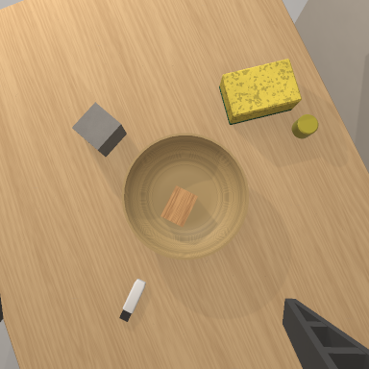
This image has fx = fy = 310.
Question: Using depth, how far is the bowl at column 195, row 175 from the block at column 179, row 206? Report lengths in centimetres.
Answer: Around 5.4 cm

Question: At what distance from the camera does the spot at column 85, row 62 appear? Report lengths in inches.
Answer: Around 17.5 in

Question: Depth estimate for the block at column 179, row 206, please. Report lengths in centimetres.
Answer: Around 39.3 cm

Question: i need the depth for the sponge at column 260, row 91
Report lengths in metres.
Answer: Around 0.403 m

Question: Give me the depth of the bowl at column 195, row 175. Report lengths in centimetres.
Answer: Around 42.2 cm

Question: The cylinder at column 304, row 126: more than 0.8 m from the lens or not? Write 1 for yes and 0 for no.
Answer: 0

